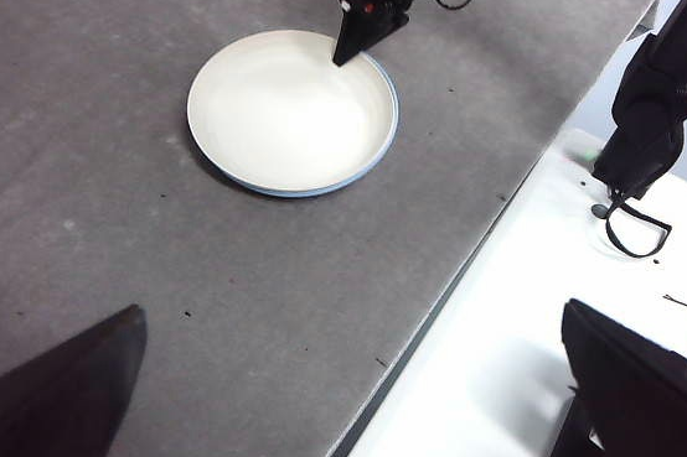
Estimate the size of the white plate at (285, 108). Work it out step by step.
Real span ~ 21.4 cm
Opposite edges: (186, 113), (398, 113)
Span in the image = 398 - 186 = 212 px
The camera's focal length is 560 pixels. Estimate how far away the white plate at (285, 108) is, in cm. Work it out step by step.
Distance = focal length * real span / span in the image = 560 * 21.4 / 212 = 56.5 cm
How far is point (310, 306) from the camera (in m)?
0.47
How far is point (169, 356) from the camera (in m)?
0.43
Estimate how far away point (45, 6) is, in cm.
66.0
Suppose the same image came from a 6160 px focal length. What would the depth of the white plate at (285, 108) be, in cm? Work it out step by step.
Distance = focal length * real span / span in the image = 6160 * 21.4 / 212 = 621.8 cm
